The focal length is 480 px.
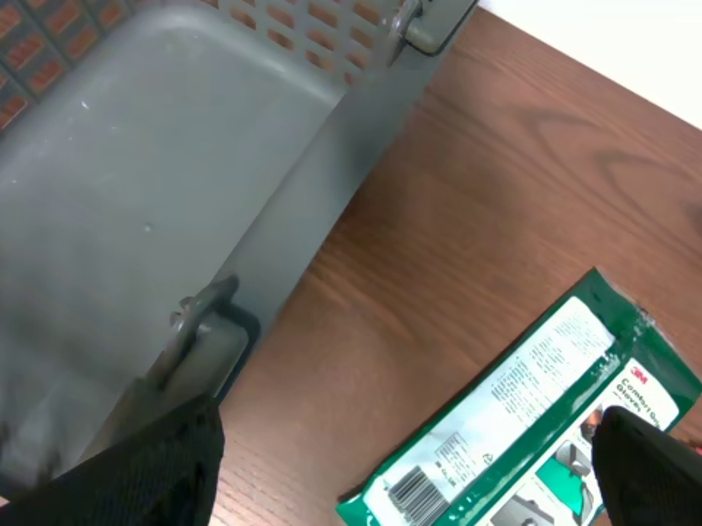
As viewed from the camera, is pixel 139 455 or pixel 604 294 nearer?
pixel 139 455

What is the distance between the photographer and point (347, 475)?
1.163 ft

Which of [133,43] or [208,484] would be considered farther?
[133,43]

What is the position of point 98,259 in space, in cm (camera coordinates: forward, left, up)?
(37.2, 18.5, 0.3)

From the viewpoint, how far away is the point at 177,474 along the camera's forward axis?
88mm

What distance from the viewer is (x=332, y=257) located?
40.2 centimetres

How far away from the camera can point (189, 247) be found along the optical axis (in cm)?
37.9

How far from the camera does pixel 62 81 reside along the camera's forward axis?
15.13 inches

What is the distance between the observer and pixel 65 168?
1.265ft

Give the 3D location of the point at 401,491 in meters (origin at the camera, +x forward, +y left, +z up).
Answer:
(0.343, -0.037, -0.167)

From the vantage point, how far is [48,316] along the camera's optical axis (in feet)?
1.177

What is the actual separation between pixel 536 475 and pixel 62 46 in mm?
473

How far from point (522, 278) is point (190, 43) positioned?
0.352 metres

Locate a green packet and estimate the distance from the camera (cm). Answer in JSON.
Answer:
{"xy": [536, 402], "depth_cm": 36.5}

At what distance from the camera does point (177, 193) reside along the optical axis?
1.275 ft

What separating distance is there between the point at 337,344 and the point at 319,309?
0.032 metres

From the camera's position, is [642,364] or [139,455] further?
[642,364]

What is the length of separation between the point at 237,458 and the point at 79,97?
0.304 metres
